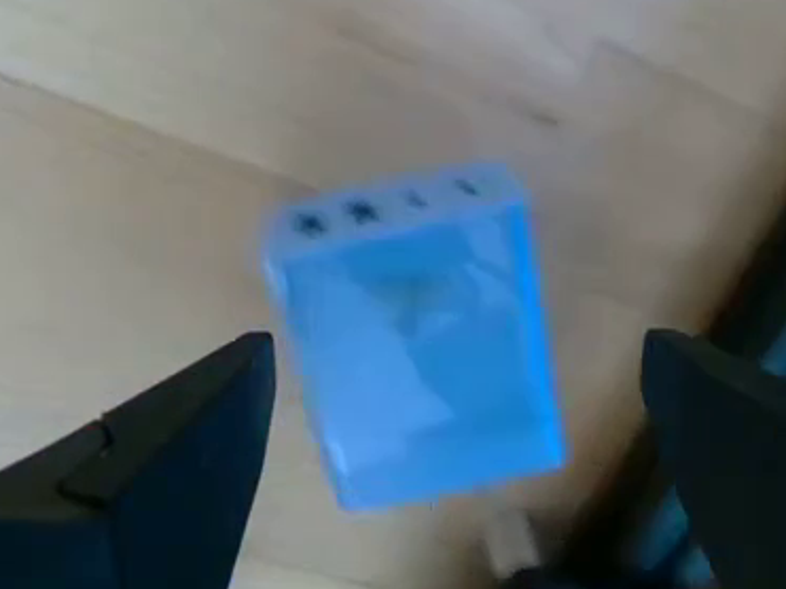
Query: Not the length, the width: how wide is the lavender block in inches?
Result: 1.8 in
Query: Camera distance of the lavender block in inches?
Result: 4.8 in
